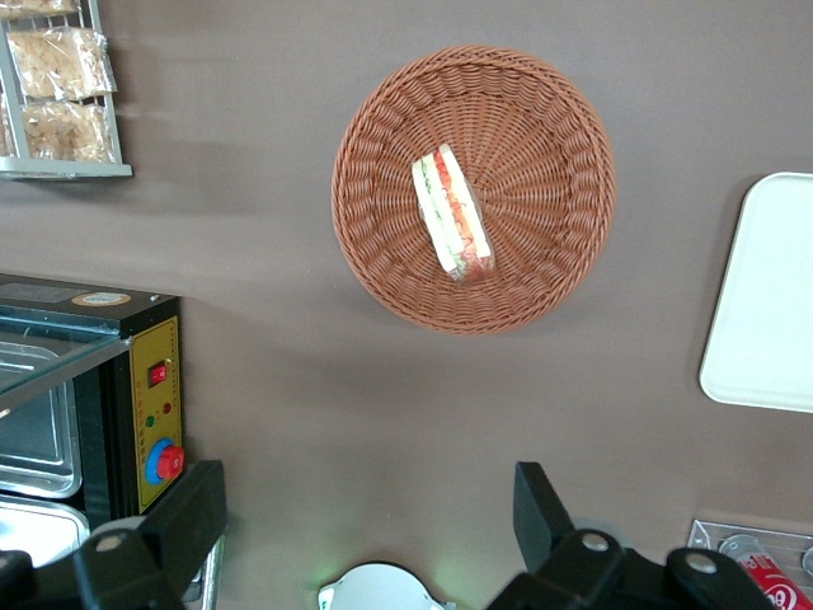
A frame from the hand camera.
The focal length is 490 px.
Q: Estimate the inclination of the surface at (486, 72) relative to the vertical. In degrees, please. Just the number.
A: 28
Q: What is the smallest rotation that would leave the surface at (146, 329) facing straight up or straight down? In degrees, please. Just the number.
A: 87
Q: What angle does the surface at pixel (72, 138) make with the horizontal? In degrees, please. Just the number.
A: 18
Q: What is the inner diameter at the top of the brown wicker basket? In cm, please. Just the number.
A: 27.5
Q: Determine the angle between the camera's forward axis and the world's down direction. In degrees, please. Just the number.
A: 16
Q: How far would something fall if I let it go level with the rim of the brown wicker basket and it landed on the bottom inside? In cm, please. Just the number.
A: 4.1
